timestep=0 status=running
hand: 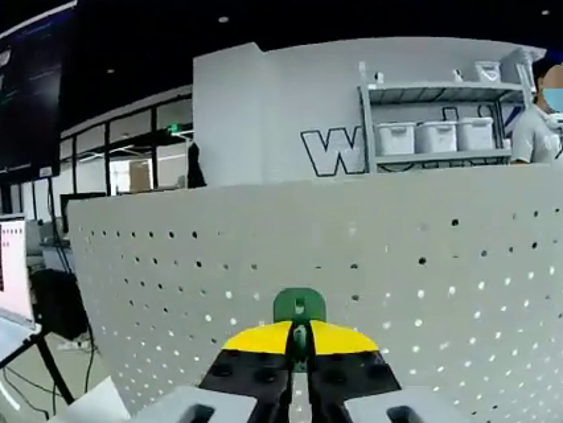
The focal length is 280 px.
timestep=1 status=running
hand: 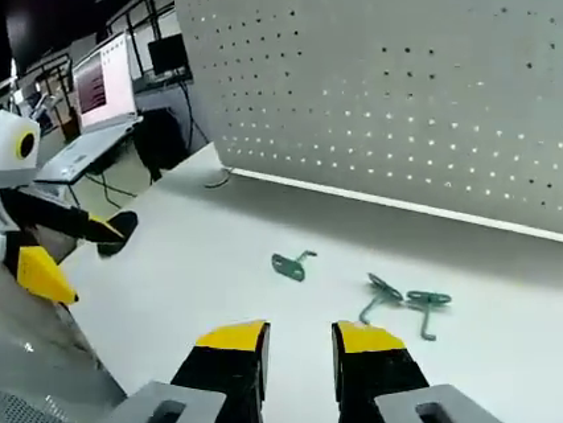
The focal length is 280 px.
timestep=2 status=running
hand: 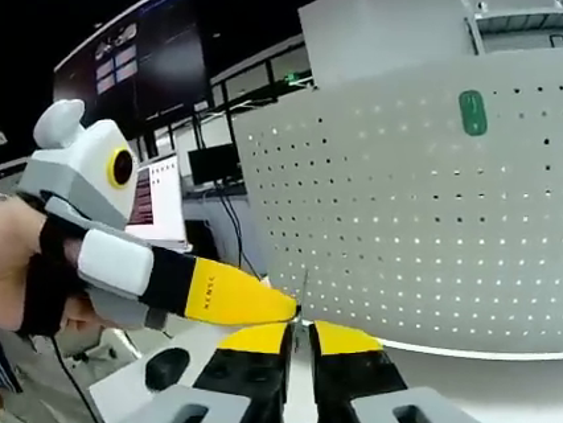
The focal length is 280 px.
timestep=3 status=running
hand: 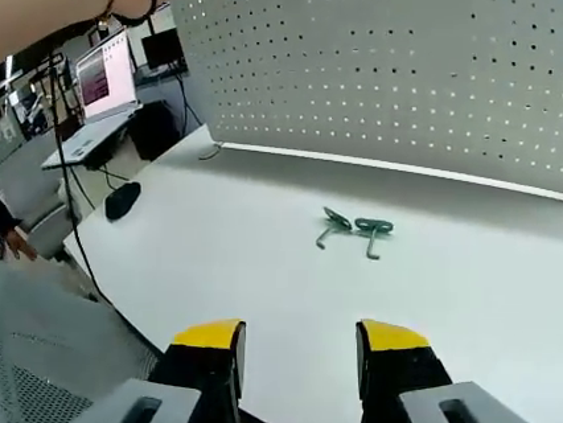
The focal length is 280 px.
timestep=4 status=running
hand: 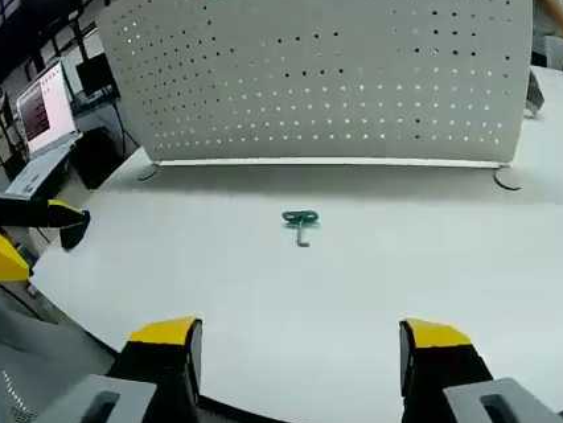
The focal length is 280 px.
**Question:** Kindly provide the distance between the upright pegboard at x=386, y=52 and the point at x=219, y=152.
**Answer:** 338 mm

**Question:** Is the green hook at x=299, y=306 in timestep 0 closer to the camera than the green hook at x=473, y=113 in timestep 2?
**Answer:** Yes

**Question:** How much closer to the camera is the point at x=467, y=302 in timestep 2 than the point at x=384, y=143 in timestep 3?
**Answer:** 108 mm

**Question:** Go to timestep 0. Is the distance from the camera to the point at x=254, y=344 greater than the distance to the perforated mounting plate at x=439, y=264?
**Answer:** No

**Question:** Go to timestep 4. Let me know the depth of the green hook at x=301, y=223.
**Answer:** 348 mm

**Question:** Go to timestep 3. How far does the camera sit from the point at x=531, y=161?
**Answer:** 257 mm

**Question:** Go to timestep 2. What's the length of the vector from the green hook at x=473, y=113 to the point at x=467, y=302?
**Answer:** 219 mm

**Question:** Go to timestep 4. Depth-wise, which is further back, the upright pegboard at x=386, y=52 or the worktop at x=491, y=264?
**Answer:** The upright pegboard

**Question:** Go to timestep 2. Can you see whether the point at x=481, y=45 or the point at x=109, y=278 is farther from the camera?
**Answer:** The point at x=481, y=45

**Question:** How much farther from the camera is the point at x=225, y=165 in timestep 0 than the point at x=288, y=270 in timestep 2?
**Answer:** 2291 mm

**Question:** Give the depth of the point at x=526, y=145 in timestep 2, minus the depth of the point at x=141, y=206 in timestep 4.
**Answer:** -294 mm

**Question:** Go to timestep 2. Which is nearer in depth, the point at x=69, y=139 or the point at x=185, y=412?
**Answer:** The point at x=185, y=412

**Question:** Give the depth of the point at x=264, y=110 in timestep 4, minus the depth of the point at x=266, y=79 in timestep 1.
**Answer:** 66 mm

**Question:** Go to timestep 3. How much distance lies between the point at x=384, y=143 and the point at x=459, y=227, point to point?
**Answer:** 166 mm

